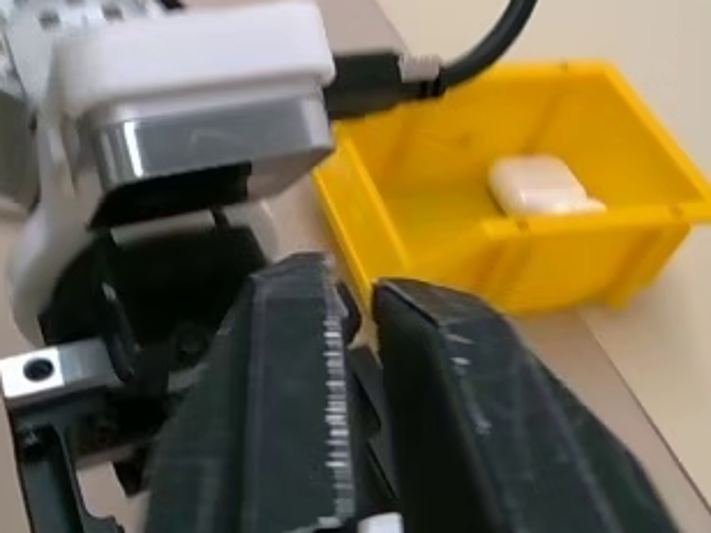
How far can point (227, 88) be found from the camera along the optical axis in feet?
0.505

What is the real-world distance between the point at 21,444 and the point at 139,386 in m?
0.026

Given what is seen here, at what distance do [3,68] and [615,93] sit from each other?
34.7cm

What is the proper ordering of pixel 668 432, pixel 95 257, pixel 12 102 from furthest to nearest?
pixel 668 432, pixel 12 102, pixel 95 257

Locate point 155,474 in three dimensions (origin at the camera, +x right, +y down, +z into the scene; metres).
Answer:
(-0.014, 0.014, 0.063)

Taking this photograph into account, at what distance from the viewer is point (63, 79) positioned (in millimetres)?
150

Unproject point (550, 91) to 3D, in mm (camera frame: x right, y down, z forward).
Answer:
(103, -93, 485)

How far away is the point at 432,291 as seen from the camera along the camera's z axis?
8.9 cm

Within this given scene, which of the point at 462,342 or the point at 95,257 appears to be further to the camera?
the point at 95,257

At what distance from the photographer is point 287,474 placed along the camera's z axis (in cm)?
6.2

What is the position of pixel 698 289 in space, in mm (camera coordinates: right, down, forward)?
(184, 12, 502)

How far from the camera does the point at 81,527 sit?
0.168 metres

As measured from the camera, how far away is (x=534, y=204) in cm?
47.8

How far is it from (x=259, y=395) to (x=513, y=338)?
0.023 metres

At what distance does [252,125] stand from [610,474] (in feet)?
0.342

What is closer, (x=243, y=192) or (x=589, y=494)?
(x=589, y=494)

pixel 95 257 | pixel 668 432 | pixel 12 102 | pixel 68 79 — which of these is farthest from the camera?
pixel 668 432

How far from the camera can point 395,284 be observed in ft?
0.303

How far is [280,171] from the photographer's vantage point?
6.79 inches

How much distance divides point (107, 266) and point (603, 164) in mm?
368

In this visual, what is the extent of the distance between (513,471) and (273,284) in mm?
28

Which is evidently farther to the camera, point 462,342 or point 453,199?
point 453,199

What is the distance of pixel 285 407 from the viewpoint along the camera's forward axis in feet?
0.221
